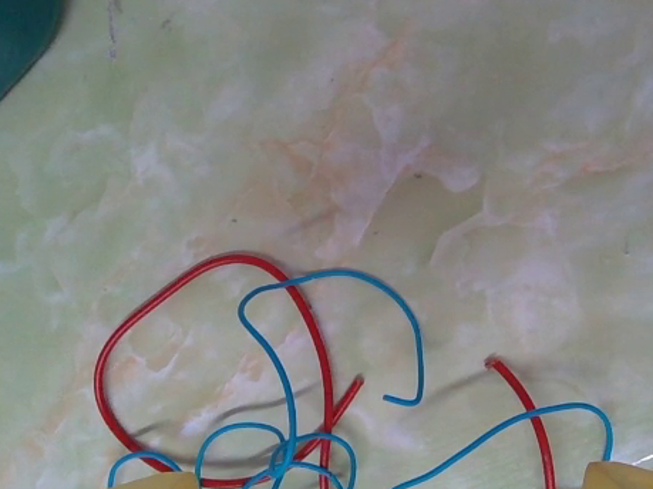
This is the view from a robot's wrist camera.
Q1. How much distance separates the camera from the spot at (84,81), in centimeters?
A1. 23 centimeters

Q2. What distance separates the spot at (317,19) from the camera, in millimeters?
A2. 210 millimeters

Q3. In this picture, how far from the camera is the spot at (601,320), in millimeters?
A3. 177 millimeters

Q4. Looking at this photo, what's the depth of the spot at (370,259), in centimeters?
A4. 20 centimeters

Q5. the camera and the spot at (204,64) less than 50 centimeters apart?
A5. Yes

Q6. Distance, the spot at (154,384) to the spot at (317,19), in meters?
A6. 0.15 meters

